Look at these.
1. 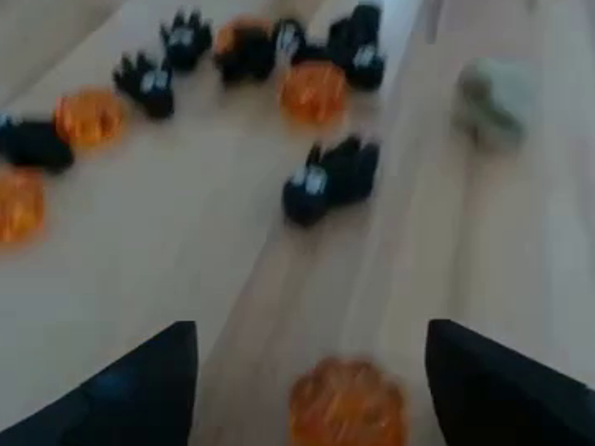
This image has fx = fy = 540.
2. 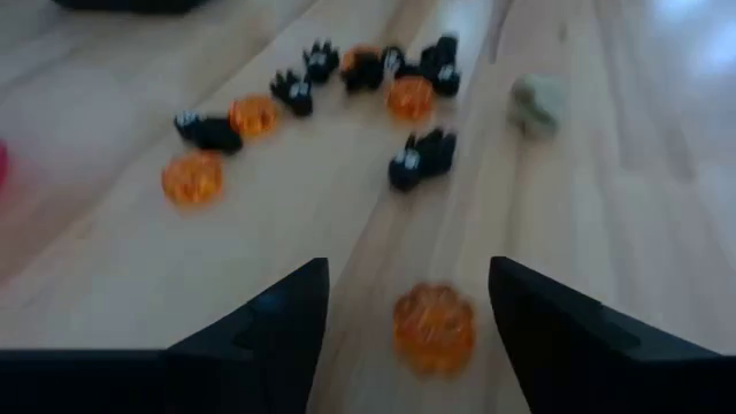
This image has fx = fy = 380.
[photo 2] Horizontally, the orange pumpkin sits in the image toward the left.
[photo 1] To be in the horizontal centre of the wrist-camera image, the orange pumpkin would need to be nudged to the right.
